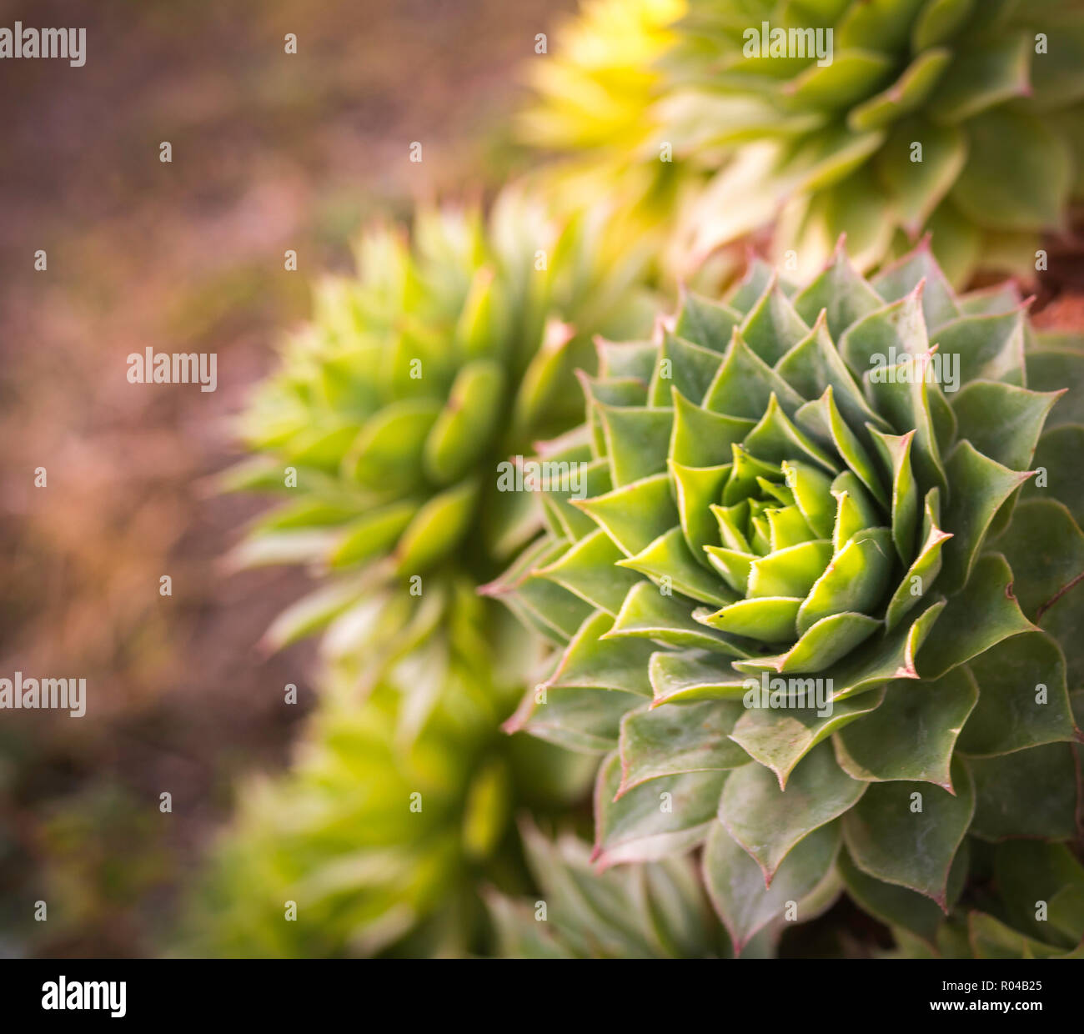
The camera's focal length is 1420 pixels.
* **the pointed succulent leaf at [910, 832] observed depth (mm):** 161
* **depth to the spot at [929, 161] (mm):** 211
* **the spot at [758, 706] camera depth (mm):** 162
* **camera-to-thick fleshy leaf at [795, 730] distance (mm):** 156
